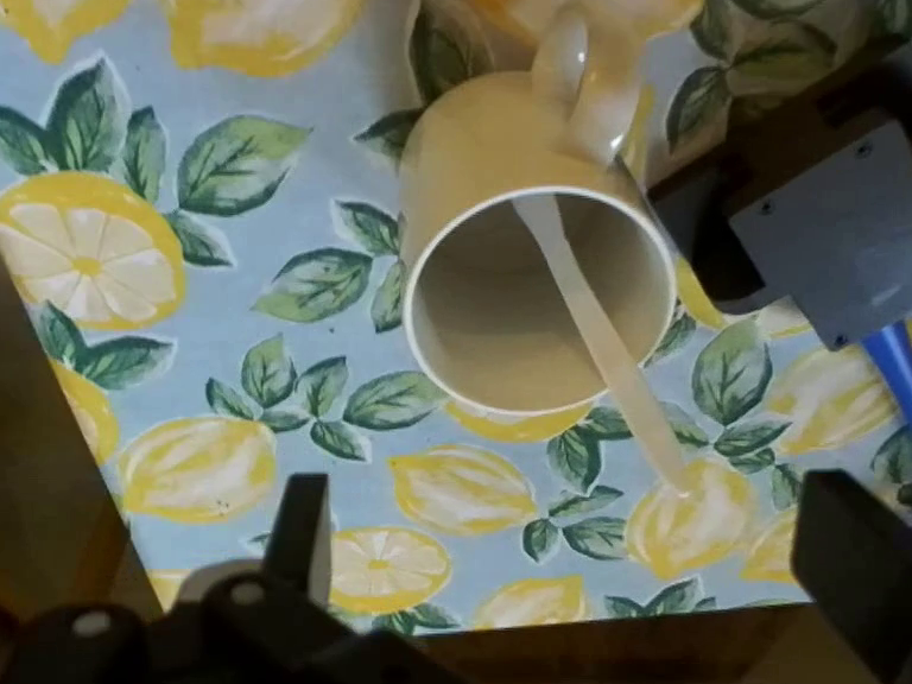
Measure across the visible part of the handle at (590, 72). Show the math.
Real size ~ 3.4 cm
Opposite edges: (566, 122), (614, 23)
Apparent size = sqrt((614 - 566)**2 + (122 - 23)**2) = 110 px
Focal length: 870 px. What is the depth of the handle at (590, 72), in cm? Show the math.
Depth = focal length * real size / apparent size = 870 * 3.4 / 110 = 26.9 cm
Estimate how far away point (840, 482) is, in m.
0.148
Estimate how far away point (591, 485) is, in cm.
44.7
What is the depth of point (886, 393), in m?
0.409
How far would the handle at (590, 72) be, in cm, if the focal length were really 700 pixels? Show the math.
Depth = focal length * real size / apparent size = 700 * 3.4 / 110 = 21.6 cm
